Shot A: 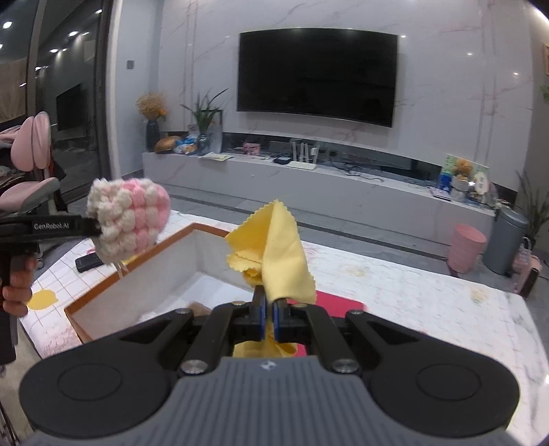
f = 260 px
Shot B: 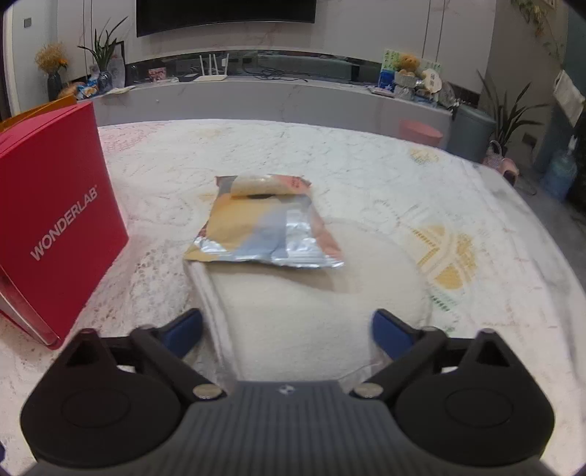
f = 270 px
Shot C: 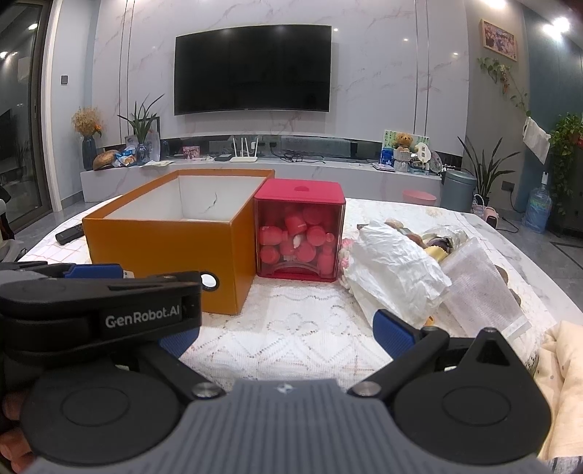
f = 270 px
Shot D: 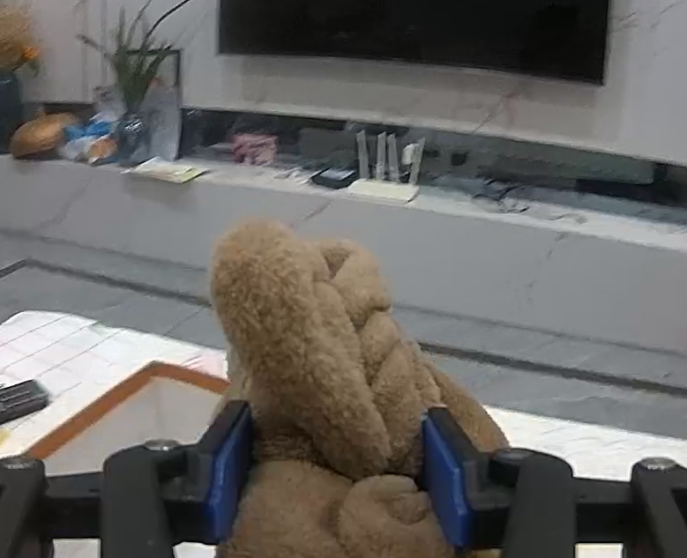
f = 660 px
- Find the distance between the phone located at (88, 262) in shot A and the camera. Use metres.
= 0.48
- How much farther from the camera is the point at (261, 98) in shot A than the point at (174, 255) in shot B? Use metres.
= 1.53
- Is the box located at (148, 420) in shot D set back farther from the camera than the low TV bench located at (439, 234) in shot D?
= no
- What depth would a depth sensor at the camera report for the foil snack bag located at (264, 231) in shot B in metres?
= 0.15
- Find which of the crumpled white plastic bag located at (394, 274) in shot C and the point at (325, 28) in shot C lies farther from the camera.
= point at (325, 28) in shot C
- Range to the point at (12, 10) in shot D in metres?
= 2.12
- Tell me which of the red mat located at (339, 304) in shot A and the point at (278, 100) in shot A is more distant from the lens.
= point at (278, 100) in shot A
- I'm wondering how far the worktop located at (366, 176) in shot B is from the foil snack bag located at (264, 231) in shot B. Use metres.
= 0.18
